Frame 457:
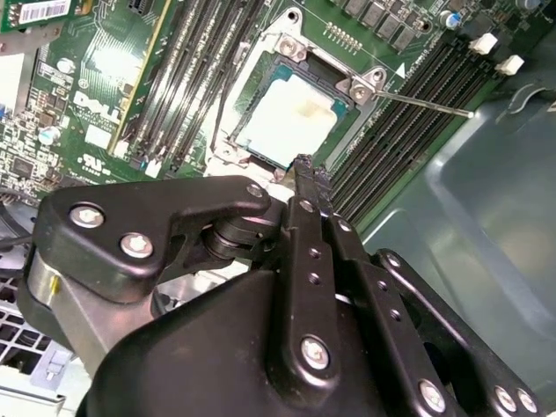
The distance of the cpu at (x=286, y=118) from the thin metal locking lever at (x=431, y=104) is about 7.7 cm.
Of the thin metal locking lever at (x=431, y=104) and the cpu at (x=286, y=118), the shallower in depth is the thin metal locking lever.
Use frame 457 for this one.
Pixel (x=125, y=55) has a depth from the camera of 18.4 cm.
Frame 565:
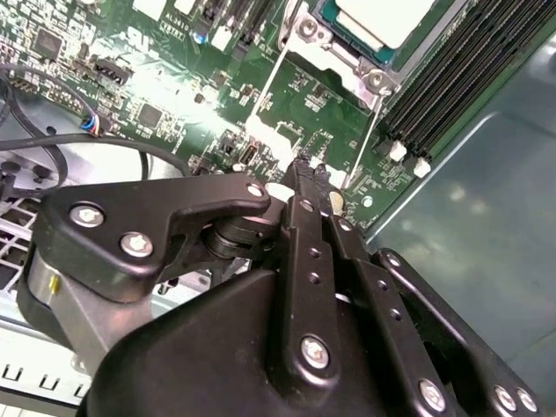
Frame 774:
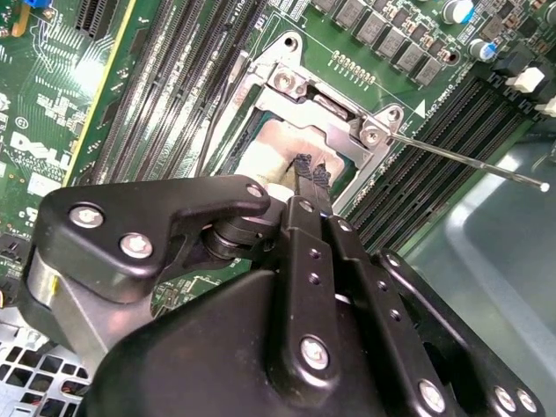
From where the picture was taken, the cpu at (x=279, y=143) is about 15.4 cm away.
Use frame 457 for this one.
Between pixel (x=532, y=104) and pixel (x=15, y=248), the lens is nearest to pixel (x=532, y=104).
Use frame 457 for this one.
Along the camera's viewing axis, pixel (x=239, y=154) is 21.4 cm out.
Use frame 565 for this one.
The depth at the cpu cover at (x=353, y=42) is 18.0 cm.
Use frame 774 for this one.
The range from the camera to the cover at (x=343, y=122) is 15.2 cm.
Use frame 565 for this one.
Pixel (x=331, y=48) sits 17.9 cm from the camera.
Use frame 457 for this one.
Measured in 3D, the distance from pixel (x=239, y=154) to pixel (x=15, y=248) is 20.6 cm.
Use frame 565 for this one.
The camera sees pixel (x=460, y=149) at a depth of 21.1 cm.
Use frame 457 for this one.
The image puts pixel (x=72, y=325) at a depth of 6.8 cm.
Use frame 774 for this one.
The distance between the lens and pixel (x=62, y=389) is 22.7 cm.
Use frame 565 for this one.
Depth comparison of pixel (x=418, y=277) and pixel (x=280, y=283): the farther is pixel (x=418, y=277).
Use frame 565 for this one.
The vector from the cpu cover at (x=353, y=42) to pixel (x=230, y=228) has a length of 12.8 cm.
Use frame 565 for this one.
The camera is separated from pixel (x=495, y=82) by 19.8 cm.
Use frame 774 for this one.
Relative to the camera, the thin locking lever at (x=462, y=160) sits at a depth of 11.8 cm.
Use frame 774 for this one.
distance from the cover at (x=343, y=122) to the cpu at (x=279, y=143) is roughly 3.0 cm
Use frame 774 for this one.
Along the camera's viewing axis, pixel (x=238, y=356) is 6.3 cm out.
